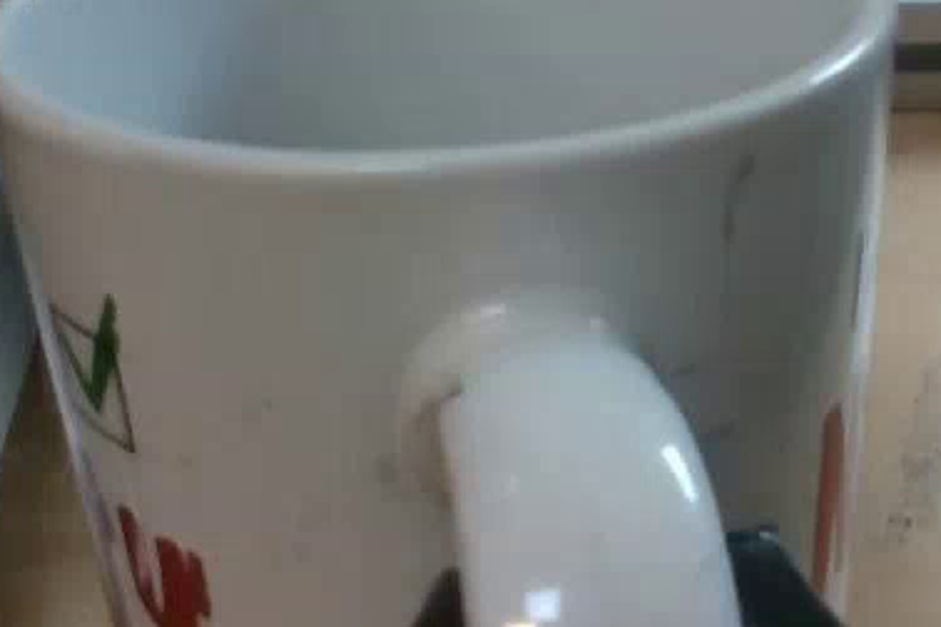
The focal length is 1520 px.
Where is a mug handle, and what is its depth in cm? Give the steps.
Pixel: (596, 568)
Edge pixels: (467, 621), (731, 582)
Span in pixels = sqrt((731 - 467)^2 + (621 - 582)^2) = 267 px
Actual span: about 1.6 cm
Distance = focal length * actual span / span in pixels = 1520 * 1.6 / 267 = 9.1 cm
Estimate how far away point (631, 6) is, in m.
0.163
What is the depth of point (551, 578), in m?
0.086
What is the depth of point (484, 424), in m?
0.095
